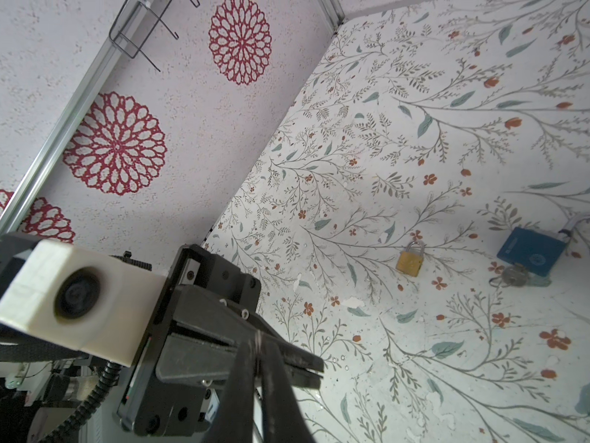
To grasp the smaller brass padlock seen at column 409, row 265, the jaws have to slide right.
The forward distance from the fingertips along the tool axis to the smaller brass padlock seen at column 409, row 265 is 19 cm.
